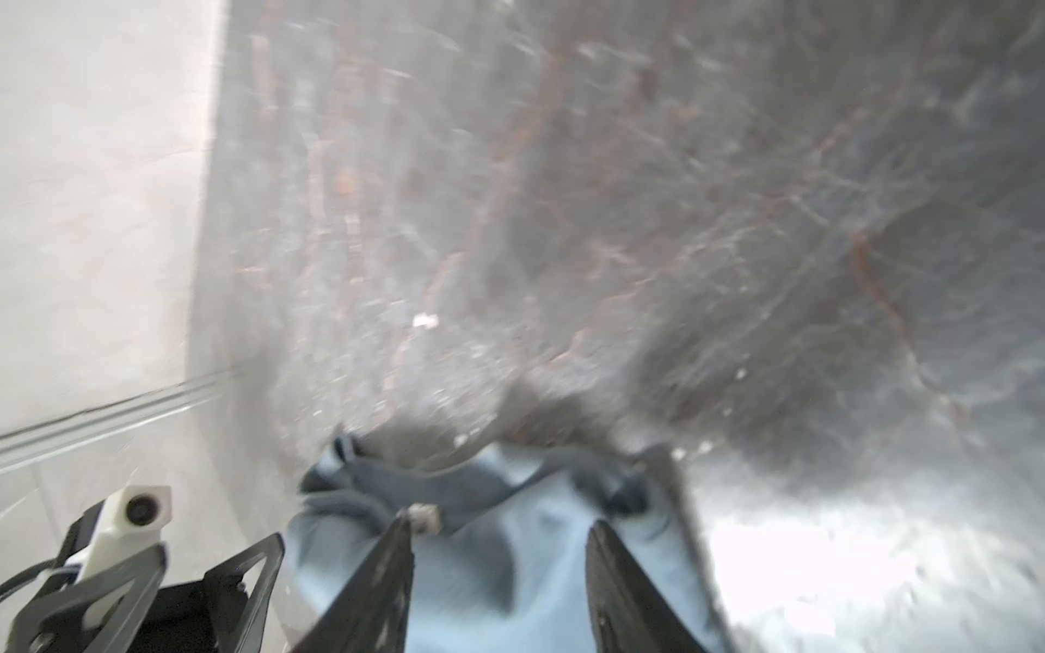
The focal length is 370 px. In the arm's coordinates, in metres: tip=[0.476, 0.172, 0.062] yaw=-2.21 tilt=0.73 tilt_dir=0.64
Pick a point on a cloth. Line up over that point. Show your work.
Cloth: pixel (498, 595)
Spot straight below the gripper: (555, 476)
Error right in the image: about -0.013 m
Error up in the image: about -0.043 m
Image right, in the arm's axes = (cos(yaw), sin(yaw)) = (cos(-2.21), sin(-2.21)) = (-0.597, -0.803)
Image up, in the arm's axes = (-sin(yaw), cos(yaw)) = (0.803, -0.597)
Move = error right * image right + error up * image up = -0.013 * (-0.597, -0.803) + (-0.043) * (0.803, -0.597) = (-0.027, 0.036) m
New position = tip + move = (0.476, 0.172) + (-0.027, 0.036) = (0.449, 0.208) m
Length of the move = sqrt((-0.027)^2 + 0.036^2) = 0.045 m
Lined up before moving (within 0.02 m)? 0.045 >= 0.02, so no
